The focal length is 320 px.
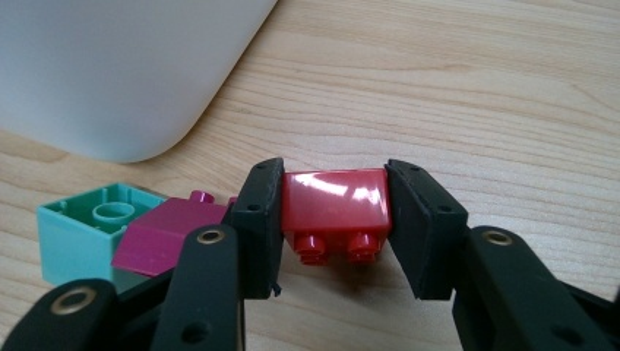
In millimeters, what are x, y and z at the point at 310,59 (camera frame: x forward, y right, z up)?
(163, 1, 60)

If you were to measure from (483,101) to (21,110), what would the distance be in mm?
175

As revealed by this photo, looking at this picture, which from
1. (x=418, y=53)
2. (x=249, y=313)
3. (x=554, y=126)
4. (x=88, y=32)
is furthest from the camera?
(x=418, y=53)

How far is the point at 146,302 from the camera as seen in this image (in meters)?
0.07

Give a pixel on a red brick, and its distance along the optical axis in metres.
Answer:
(337, 209), 0.093 metres

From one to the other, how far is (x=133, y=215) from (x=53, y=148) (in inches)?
3.09

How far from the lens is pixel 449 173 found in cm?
12.8

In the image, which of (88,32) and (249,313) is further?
(249,313)

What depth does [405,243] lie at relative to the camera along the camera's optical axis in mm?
87

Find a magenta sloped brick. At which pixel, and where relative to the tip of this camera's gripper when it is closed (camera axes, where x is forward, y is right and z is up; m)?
(167, 231), offset (-0.017, -0.052, -0.008)

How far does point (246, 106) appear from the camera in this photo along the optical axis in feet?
0.50

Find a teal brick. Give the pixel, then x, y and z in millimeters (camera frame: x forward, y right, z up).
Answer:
[91,231], at (97, -67, -17)

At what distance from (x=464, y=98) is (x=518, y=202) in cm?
5.2

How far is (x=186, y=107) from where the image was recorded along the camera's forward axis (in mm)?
128

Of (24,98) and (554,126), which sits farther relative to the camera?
(554,126)

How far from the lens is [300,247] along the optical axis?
9.2 centimetres

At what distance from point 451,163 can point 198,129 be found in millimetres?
114

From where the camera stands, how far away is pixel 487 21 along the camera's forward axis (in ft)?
0.54

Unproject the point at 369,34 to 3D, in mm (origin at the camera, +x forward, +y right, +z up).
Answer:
(167, 32, 75)

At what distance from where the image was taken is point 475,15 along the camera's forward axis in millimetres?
166
